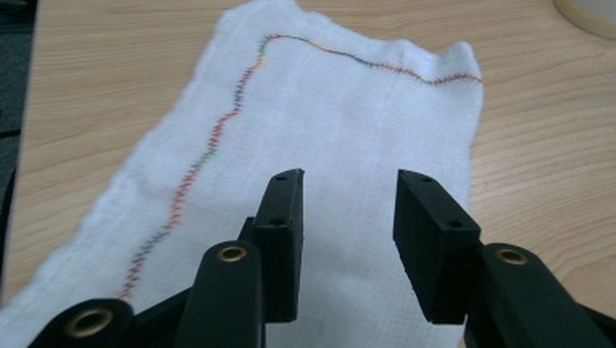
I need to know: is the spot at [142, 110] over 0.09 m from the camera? yep
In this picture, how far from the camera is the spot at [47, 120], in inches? It's about 6.7 in away.
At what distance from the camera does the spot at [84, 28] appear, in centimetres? 20.5 cm or so.
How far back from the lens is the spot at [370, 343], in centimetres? Approximately 13.0 cm.
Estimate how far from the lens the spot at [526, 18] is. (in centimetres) Depth: 25.0 cm.
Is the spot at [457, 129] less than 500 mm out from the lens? yep
